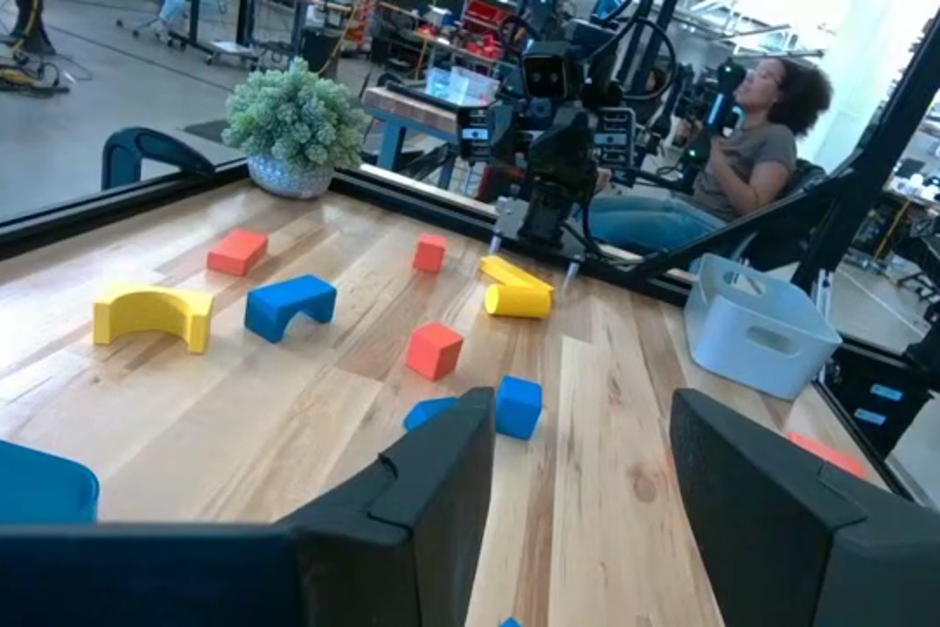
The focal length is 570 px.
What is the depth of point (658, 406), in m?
0.51
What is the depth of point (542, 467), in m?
0.38
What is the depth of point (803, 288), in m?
0.76
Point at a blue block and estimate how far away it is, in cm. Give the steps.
Location: (303, 295)
Edges: (244, 321), (334, 297)
Size in pixels = √((334 − 244)² + (321 − 297)²) = 93 px
Physical size ≈ 6.6 cm
Distance from the camera = focal length × physical size ÷ size in pixels = 570 × 6.6 ÷ 93 = 40.5 cm
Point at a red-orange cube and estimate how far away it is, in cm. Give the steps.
Location: (436, 340)
Edges: (425, 377), (442, 324)
Size in pixels = √((442 − 425)² + (377 − 324)²) = 56 px
Physical size ≈ 4.2 cm
Distance from the camera = focal length × physical size ÷ size in pixels = 570 × 4.2 ÷ 56 = 42.8 cm
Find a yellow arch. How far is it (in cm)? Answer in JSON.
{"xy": [133, 307], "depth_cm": 35.9}
